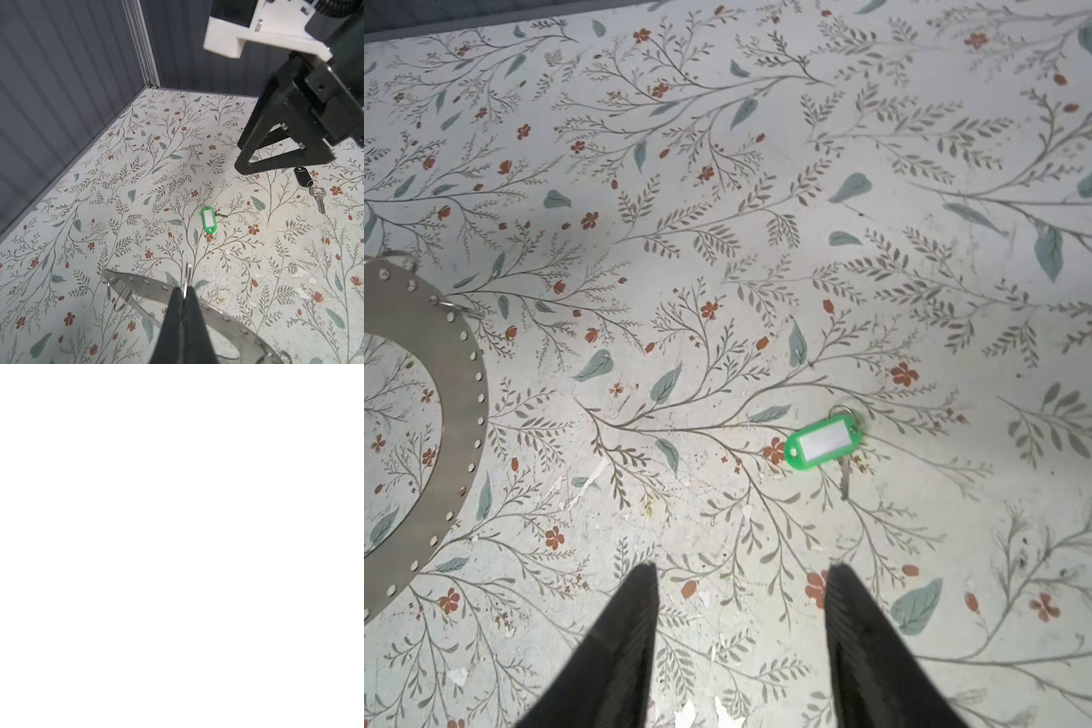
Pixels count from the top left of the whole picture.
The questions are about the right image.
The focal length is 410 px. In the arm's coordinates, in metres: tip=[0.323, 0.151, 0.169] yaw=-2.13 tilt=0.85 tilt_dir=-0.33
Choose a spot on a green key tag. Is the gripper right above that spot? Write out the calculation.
Green key tag: at (823, 440)
Where the gripper would land: (805, 543)
Gap right in the picture ≈ 0.015 m
Gap up in the picture ≈ 0.053 m
Picture right, in the arm's axes = (cos(yaw), sin(yaw)) = (cos(-2.13), sin(-2.13)) = (-0.531, -0.848)
Picture up, in the arm's axes = (-sin(yaw), cos(yaw)) = (0.848, -0.531)
Move = gap right × picture right + gap up × picture up = 0.015 × (-0.531, -0.848) + 0.053 × (0.848, -0.531) = (0.037, -0.041) m
Goal = tip + move = (0.323, 0.151) + (0.037, -0.041) = (0.360, 0.110) m
Length of the move = √(0.037² + (-0.041)²) = 0.055 m
Lined up (within 0.02 m)? 0.055 ≥ 0.02, so no
